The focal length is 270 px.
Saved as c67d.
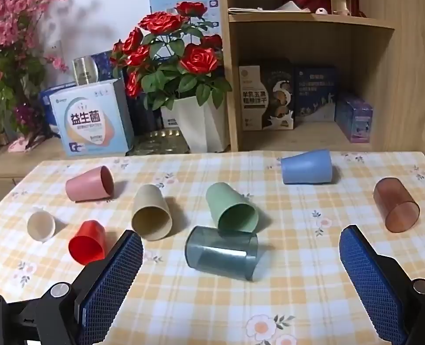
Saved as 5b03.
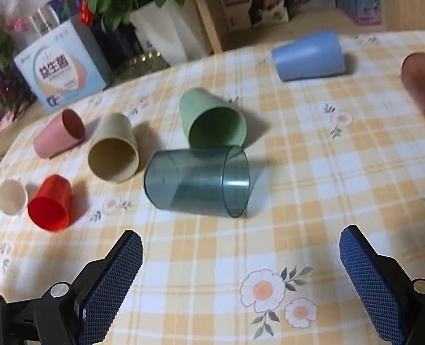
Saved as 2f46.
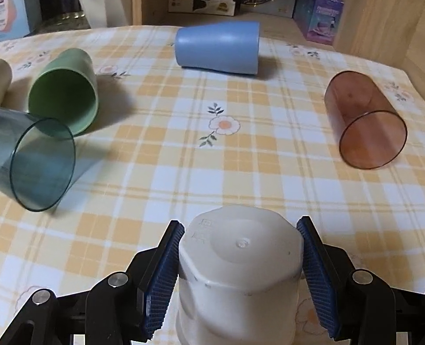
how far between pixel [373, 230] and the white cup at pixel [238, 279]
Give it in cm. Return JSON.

{"value_cm": 16.1}

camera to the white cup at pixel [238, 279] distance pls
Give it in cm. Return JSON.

{"value_cm": 8.6}

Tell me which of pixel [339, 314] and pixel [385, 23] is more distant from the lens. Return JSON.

{"value": "pixel [385, 23]"}

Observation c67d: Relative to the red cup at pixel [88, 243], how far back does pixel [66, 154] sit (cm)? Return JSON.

{"value_cm": 49.0}

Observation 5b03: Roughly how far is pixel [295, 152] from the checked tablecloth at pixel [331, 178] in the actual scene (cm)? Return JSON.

{"value_cm": 5.5}

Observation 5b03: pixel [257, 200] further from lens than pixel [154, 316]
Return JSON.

{"value": true}

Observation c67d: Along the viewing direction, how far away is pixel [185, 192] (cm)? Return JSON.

{"value_cm": 58.7}

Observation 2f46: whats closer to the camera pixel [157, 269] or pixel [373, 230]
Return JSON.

{"value": "pixel [157, 269]"}

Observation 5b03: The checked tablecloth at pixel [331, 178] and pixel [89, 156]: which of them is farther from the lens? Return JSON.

{"value": "pixel [89, 156]"}

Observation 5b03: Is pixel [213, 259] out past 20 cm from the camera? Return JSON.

{"value": true}

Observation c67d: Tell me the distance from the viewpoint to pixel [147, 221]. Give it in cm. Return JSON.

{"value_cm": 48.6}

